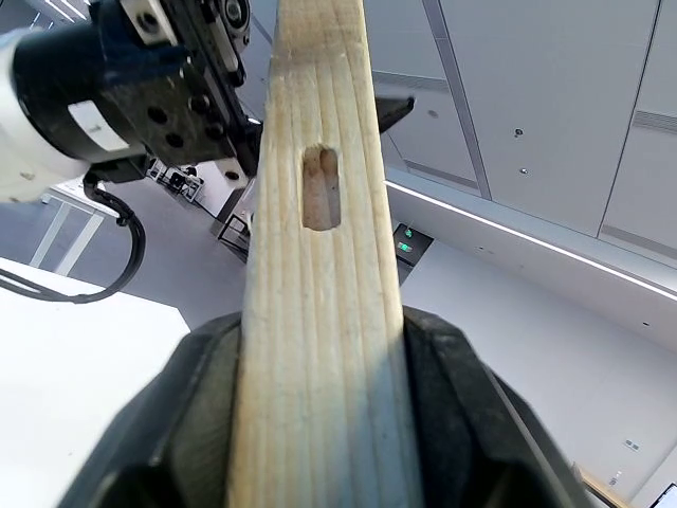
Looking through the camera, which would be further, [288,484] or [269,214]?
[269,214]

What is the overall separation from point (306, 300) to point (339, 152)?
0.050 m

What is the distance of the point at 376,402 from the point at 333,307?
0.025 meters

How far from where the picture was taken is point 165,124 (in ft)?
0.454

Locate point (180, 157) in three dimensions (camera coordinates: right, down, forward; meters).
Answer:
(-0.072, -0.056, 0.149)

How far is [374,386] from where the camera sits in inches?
2.88

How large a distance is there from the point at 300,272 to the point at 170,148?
4.14 inches

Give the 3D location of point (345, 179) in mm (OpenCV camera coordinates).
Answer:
(3, -30, 98)

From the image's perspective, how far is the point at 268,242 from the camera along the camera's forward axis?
0.090 meters

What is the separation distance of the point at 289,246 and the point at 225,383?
0.039m

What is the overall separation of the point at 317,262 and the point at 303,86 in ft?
0.237

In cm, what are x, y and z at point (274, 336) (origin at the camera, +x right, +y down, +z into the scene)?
(-1.5, 1.4, 7.9)

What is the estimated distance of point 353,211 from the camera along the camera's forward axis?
0.305ft

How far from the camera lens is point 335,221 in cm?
9.5

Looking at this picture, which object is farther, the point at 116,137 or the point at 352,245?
the point at 116,137

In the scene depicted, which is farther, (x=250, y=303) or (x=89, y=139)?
(x=89, y=139)

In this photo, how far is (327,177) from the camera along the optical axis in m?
0.103

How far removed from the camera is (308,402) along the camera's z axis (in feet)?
0.238

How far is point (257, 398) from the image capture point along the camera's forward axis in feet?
0.240

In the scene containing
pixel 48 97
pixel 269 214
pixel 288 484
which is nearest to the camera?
pixel 288 484

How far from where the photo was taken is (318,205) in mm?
98

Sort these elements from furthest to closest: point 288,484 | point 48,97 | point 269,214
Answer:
point 48,97 → point 269,214 → point 288,484

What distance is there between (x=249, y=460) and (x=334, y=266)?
4.9cm
